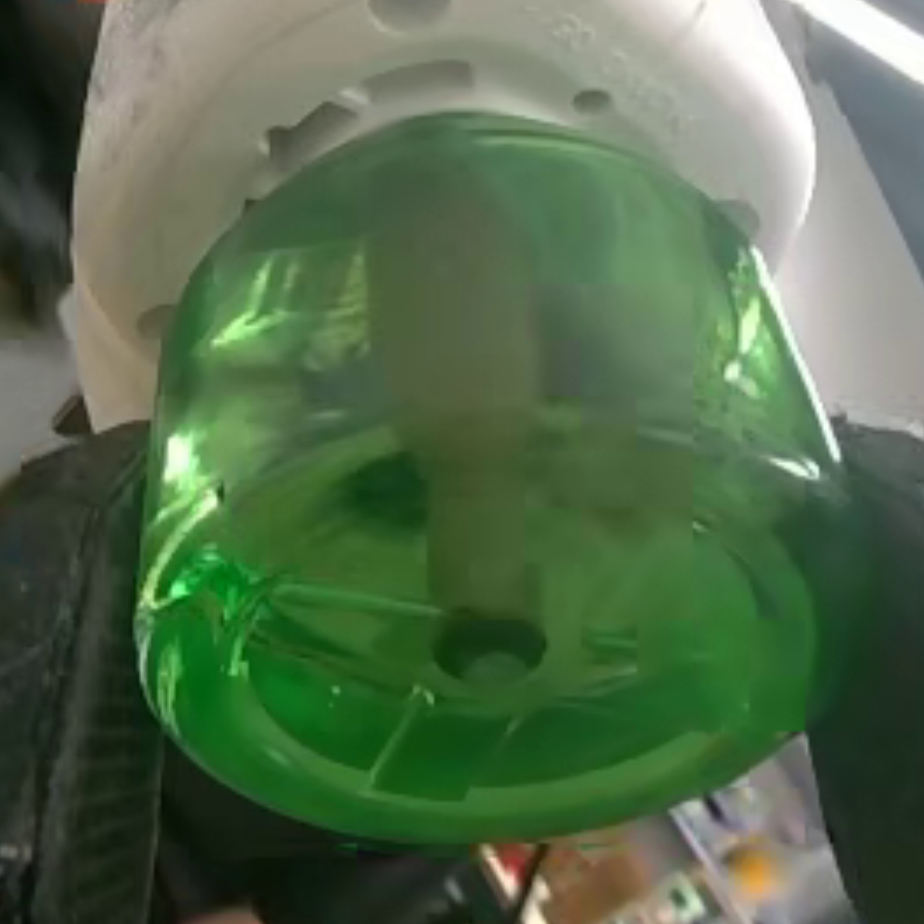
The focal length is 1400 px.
The green translucent bottle has a depth from the camera of 0.077 metres.
For the green translucent bottle, the width is 0.039 metres.
